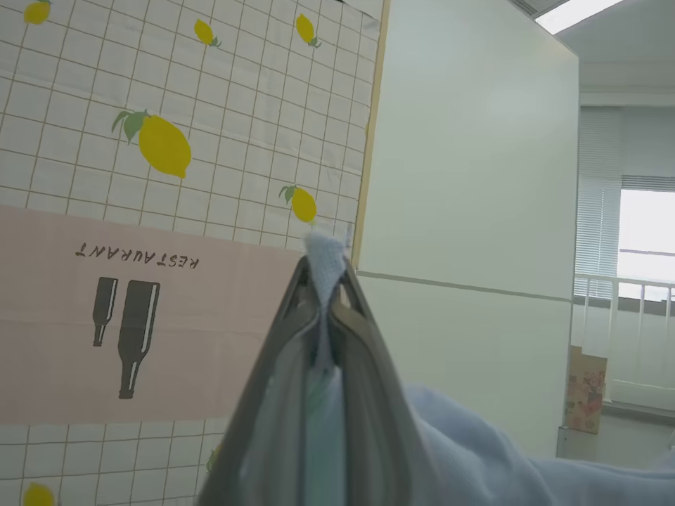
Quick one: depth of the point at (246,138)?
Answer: Its depth is about 0.599 meters.
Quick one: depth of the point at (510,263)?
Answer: Its depth is about 1.203 meters.
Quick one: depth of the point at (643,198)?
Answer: Its depth is about 3.226 meters.
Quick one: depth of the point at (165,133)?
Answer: Its depth is about 0.528 meters.
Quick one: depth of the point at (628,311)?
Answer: Its depth is about 3.104 meters.
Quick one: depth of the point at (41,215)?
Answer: Its depth is about 0.448 meters.
